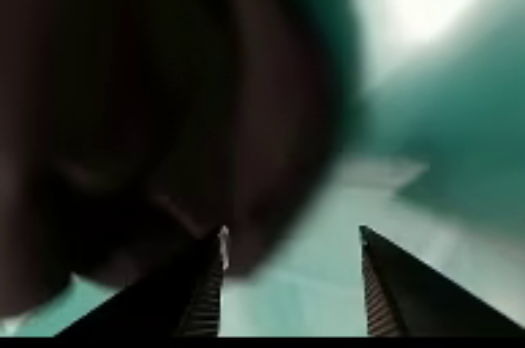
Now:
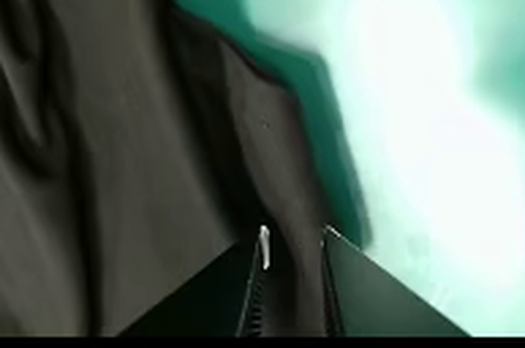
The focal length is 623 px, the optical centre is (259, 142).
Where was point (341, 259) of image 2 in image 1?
on the gripper
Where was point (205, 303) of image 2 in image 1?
on the gripper
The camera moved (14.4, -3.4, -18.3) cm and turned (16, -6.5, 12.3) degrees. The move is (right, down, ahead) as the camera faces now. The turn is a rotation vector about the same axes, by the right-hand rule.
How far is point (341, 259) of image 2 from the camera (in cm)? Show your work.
Match in image 1: it moves with the camera, so can't triangulate
Depth by eye ≈ 13.9 cm
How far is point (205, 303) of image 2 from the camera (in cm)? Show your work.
Match in image 1: it moves with the camera, so can't triangulate
Depth by eye ≈ 12.1 cm
